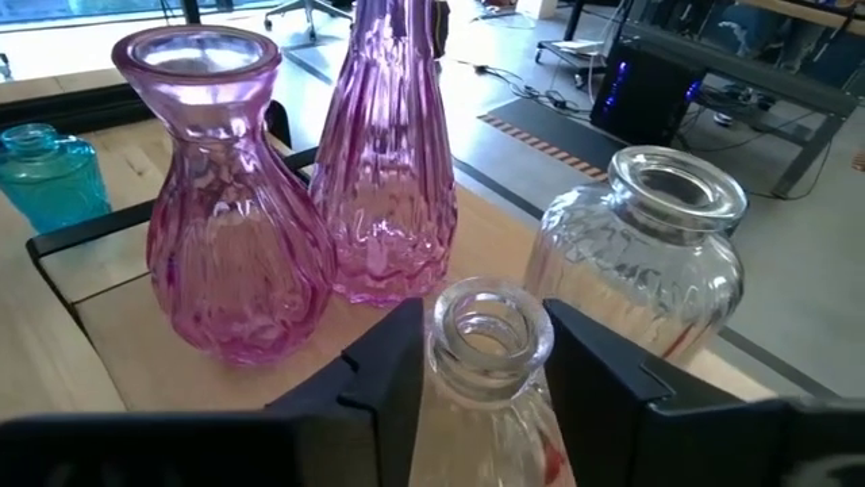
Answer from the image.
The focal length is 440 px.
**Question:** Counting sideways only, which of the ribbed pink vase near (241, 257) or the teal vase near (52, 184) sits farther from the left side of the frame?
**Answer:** The ribbed pink vase.

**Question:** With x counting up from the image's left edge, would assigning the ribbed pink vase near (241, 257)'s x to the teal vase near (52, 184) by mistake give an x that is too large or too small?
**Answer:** Too large.

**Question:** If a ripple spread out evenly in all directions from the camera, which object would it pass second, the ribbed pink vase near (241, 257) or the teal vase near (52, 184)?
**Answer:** The teal vase.

